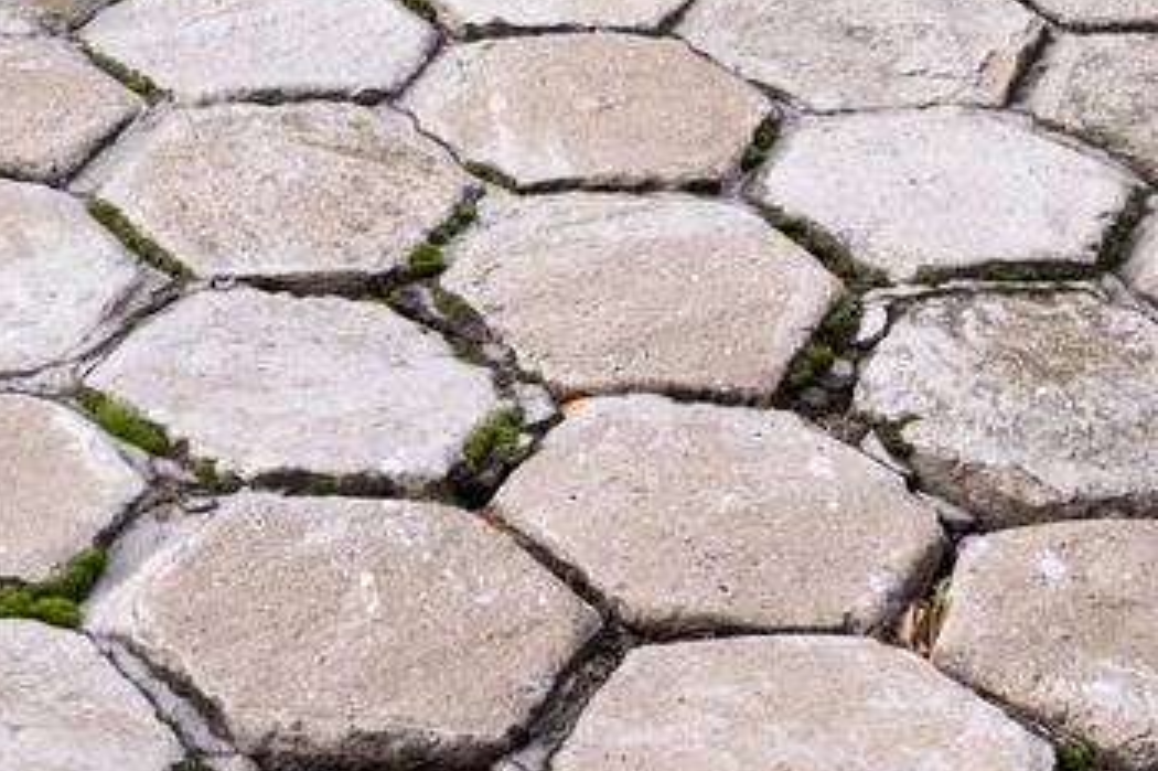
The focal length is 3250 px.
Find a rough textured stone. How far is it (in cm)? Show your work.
Location: (365, 623)
Opposite edges: (100, 603), (577, 650)
Size in pixels = sqrt((577 - 100)**2 + (650 - 603)**2) = 479 px
True size ~ 38.0 cm
Distance = focal length * true size / size in pixels = 3250 * 38.0 / 479 = 257.8 cm
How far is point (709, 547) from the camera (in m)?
2.66
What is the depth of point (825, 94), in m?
3.41
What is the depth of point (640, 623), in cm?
259.5
